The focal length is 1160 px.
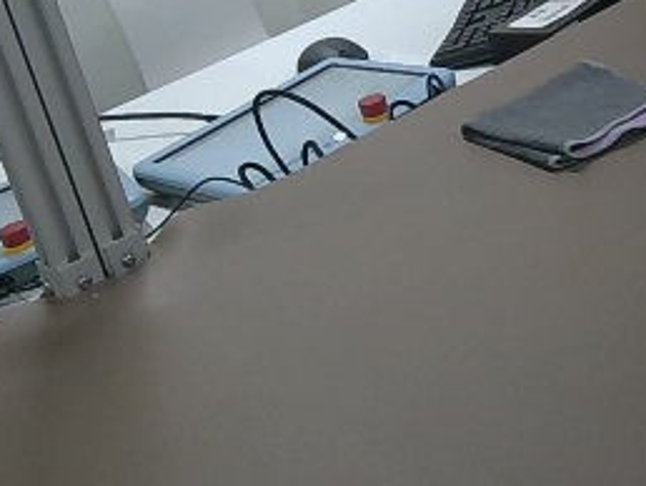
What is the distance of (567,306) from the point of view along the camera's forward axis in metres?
0.614

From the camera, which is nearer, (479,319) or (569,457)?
(569,457)

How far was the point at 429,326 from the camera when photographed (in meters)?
0.634

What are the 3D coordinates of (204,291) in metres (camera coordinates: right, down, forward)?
(-0.074, 0.030, 0.743)

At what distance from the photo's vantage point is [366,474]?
1.756ft

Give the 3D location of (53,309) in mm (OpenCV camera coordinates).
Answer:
(-174, 42, 777)

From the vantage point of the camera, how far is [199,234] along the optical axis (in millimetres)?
825

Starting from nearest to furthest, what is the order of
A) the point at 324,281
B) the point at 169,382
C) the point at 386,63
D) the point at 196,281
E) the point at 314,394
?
the point at 314,394 < the point at 169,382 < the point at 324,281 < the point at 196,281 < the point at 386,63

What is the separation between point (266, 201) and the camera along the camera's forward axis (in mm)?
844

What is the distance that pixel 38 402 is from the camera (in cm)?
67.7

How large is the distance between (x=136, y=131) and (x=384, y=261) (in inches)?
28.83

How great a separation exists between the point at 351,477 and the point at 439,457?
0.133 feet

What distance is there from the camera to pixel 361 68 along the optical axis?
51.42 inches

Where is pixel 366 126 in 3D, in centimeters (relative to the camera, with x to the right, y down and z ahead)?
(4.3, -11.3, 113.0)

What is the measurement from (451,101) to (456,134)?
0.071m

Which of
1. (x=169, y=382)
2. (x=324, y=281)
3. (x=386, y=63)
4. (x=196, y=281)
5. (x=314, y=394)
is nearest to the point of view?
(x=314, y=394)

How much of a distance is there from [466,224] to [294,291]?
0.116 metres

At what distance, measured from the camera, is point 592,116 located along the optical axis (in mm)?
800

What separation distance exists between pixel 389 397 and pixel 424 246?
15.7 centimetres

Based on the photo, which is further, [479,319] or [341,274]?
[341,274]

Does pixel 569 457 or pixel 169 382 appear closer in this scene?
pixel 569 457

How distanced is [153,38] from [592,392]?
76.57 inches

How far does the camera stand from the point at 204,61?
7.992 feet
